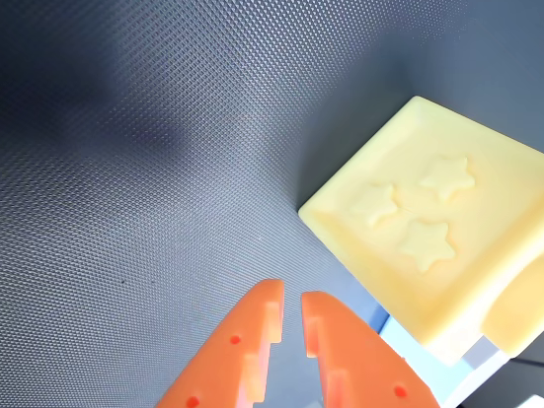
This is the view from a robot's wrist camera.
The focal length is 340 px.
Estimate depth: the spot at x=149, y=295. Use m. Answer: 0.187 metres
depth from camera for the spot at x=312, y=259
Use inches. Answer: 9.7 inches
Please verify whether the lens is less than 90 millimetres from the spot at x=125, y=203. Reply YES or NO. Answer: NO
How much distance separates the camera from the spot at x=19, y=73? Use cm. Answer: 10.6 centimetres
